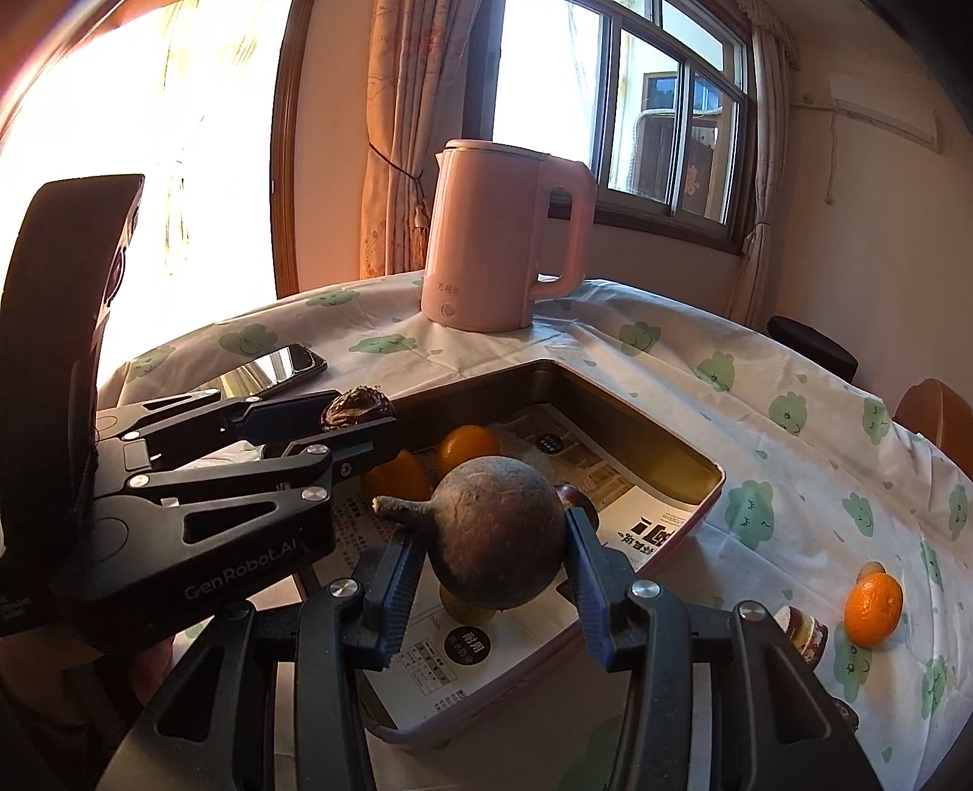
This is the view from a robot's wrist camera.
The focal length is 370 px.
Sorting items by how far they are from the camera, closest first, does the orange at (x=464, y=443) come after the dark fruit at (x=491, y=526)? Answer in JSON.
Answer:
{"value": "yes"}
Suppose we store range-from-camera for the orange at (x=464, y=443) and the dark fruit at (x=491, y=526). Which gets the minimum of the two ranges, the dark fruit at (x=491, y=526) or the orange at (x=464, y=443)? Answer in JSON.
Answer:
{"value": "the dark fruit"}
